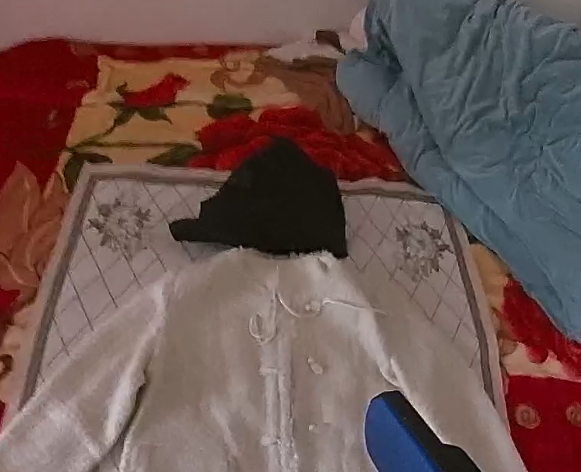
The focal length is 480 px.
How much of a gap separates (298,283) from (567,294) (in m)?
0.584

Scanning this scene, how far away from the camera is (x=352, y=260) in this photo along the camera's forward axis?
2.979 ft

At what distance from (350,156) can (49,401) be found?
81.5 centimetres

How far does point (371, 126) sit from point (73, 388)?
904 millimetres

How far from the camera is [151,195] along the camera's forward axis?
36.71 inches

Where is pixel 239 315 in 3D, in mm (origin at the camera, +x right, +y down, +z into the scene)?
(-84, 134, 792)

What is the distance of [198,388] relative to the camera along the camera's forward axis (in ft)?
2.266

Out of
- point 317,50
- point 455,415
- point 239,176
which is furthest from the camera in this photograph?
point 317,50

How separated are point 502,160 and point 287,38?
75.8cm

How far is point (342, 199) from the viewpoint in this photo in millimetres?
1006

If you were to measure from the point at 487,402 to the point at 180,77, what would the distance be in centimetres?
105.6

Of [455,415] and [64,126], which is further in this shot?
[64,126]

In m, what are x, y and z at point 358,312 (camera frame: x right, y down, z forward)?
(0.120, 0.129, 0.810)

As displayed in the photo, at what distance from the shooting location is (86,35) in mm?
1258

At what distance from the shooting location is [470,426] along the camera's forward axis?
731 mm

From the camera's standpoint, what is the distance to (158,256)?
84.1 cm

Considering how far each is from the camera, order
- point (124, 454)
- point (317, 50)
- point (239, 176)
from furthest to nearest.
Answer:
point (317, 50) → point (239, 176) → point (124, 454)

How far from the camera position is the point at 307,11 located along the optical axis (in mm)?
1313

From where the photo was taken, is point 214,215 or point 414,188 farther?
point 414,188

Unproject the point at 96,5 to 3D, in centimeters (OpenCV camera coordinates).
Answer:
(-53.3, -69.1, 119.5)

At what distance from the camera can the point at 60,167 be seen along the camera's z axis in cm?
94.1

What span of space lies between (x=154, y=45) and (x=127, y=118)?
14.31 inches

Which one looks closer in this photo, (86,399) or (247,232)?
(86,399)
